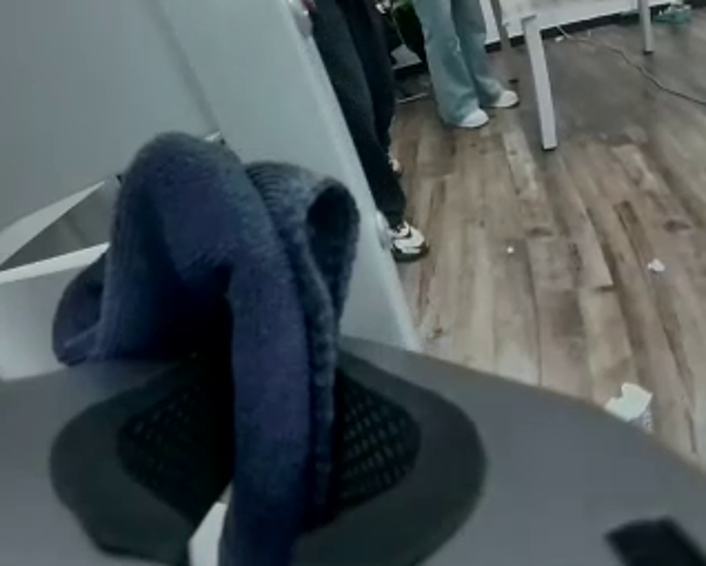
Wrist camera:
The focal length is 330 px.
depth at the spot at pixel (556, 209):
0.985 m
nearer to lens (the spot at pixel (536, 41) / the spot at pixel (496, 89)):
the spot at pixel (536, 41)
Distance (the spot at pixel (536, 41), the spot at pixel (496, 89)):
0.656 m
